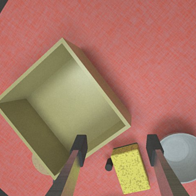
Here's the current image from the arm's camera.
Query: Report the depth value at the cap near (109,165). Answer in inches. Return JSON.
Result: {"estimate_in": 13.7}
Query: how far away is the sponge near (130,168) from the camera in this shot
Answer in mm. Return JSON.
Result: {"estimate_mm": 325}
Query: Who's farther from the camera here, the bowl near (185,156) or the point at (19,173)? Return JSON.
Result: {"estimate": "point at (19,173)"}
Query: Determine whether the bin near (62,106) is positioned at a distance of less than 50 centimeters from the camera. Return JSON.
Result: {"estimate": true}
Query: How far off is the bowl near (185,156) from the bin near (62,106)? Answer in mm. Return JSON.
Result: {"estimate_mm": 339}
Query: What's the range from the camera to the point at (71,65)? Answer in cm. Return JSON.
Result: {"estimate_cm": 36.8}
